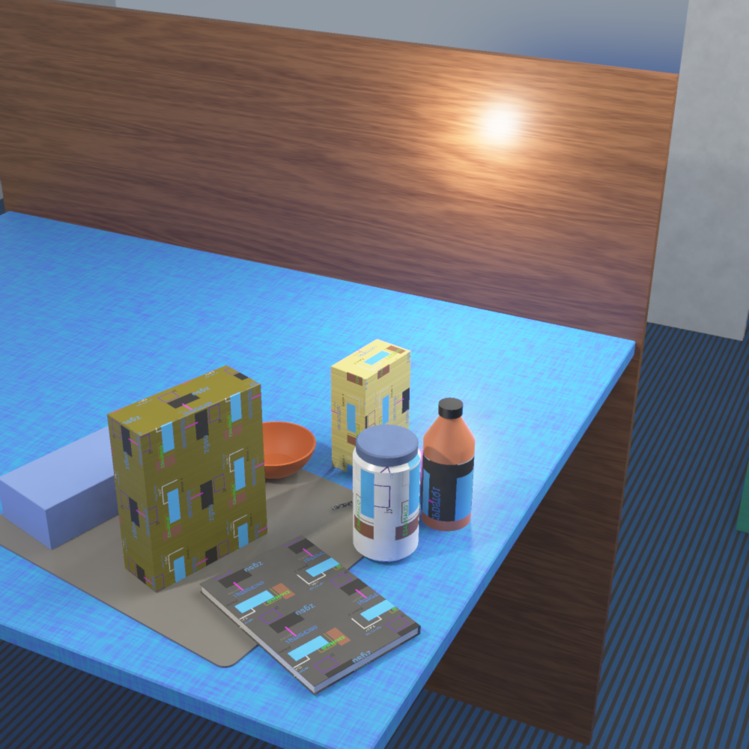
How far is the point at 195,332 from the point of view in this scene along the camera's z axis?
195.4 cm

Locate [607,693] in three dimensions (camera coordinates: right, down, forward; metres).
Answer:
(0.495, 0.676, 2.501)

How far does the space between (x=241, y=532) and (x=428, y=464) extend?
242 mm

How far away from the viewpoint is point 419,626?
4.250 feet

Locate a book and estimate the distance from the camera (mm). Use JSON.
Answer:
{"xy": [309, 613], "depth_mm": 1313}

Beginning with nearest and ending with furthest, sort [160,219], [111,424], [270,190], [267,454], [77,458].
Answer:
[111,424] → [77,458] → [267,454] → [270,190] → [160,219]

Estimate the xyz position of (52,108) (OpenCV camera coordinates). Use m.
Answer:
(-0.619, -0.512, 2.270)

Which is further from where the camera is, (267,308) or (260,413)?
(267,308)

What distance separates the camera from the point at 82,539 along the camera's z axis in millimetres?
1449

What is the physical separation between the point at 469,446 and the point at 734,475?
2.015 m

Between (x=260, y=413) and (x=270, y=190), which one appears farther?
(x=270, y=190)

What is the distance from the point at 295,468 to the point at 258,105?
0.795 metres

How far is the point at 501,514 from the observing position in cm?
150.8

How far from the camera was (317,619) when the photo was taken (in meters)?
1.303

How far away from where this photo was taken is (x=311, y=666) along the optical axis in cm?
123.8

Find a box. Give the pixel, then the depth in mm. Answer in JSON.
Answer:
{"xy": [189, 475], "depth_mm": 1330}

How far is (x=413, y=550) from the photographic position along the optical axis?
1.422 metres

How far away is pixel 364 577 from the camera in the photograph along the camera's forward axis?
54.89 inches

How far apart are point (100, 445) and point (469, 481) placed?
479 millimetres
